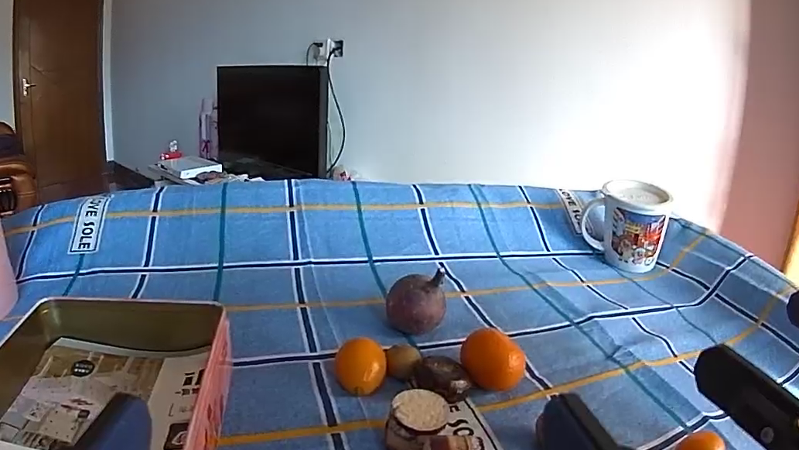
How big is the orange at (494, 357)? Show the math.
True size ≈ 3.7 cm
Endpoints: (473, 379), (512, 340)
Size in pixels = √((512 − 473)² + (379 − 340)²) = 55 px
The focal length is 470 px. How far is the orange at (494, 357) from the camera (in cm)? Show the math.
Distance = focal length × true size ÷ size in pixels = 470 × 3.7 ÷ 55 = 31.6 cm
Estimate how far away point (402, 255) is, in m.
0.513
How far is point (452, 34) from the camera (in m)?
1.413
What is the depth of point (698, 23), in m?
0.844
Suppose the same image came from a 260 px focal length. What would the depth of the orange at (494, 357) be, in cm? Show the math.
Distance = focal length × true size ÷ size in pixels = 260 × 3.7 ÷ 55 = 17.5 cm
